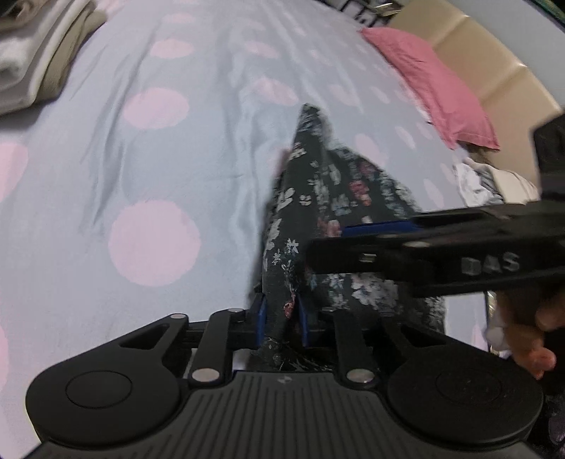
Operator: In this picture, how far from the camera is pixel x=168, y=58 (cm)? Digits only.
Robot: 25.4
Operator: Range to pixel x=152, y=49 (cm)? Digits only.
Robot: 24.8
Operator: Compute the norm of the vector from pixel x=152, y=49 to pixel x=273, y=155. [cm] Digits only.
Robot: 23.5
